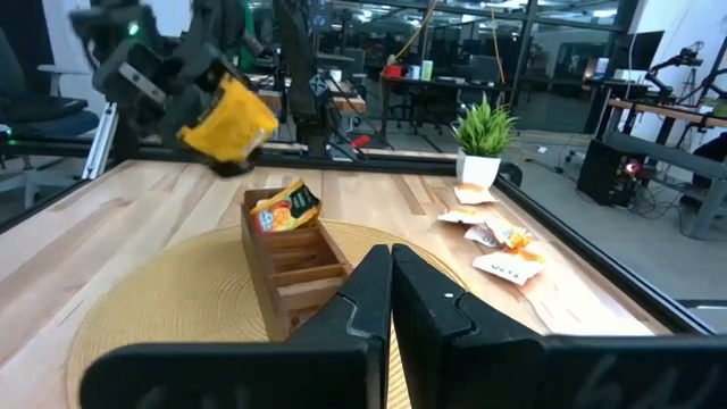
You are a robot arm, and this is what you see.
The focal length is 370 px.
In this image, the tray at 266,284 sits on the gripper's left.
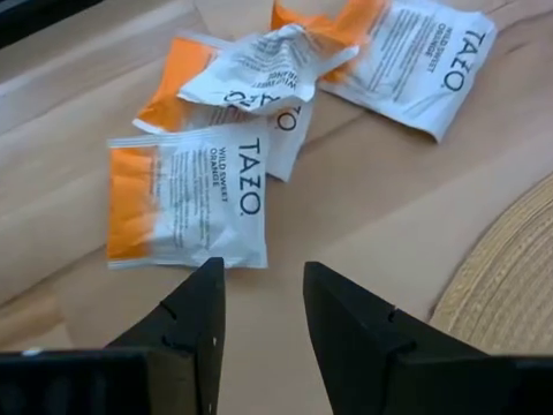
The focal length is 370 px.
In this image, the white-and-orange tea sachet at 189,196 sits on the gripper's left.
